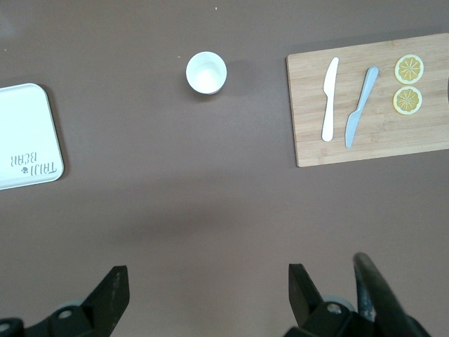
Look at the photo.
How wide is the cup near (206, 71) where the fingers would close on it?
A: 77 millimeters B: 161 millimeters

A

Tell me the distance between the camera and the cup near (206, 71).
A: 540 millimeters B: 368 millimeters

A

